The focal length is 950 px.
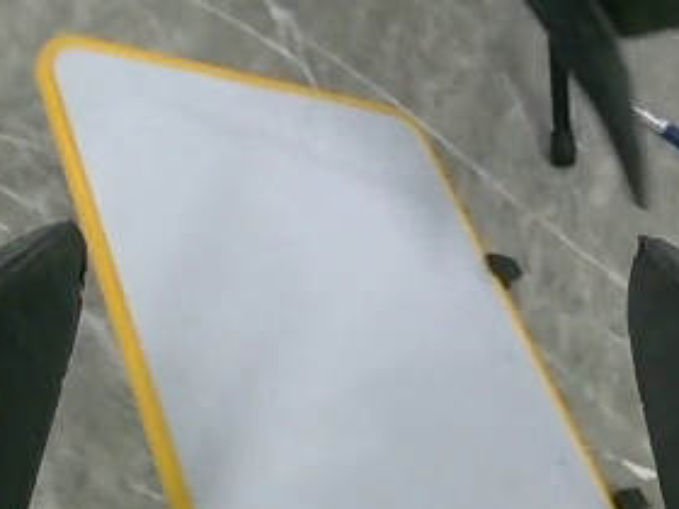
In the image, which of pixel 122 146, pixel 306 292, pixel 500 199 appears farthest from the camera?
pixel 500 199

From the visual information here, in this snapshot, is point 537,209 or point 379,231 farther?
point 537,209

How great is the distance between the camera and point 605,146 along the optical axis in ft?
2.209

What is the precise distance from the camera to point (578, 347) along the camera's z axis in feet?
1.950

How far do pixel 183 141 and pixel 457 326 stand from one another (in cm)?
18.1

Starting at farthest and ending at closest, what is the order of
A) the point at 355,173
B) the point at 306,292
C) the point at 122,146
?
the point at 355,173, the point at 306,292, the point at 122,146

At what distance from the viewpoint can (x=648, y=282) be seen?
0.137 meters

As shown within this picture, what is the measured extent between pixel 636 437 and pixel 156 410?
0.334 meters

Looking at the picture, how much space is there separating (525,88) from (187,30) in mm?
247

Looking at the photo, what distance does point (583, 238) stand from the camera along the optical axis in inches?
24.90

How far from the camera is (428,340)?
0.492m

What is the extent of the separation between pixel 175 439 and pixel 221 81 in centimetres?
21.0

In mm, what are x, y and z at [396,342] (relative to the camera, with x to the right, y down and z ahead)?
(28, 42, 472)

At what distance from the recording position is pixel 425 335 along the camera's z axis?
49.3 cm

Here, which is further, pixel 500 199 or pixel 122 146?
pixel 500 199

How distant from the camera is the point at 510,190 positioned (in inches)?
25.24

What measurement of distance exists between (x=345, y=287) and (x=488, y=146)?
0.232 metres

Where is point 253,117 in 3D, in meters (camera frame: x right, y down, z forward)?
(-0.044, -0.071, 0.491)

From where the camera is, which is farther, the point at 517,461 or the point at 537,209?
the point at 537,209

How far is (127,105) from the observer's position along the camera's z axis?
16.69 inches

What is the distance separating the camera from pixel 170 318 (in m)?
0.376

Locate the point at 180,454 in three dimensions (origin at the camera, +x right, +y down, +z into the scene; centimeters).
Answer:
(-5.5, 6.9, 34.5)

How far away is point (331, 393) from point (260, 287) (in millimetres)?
55
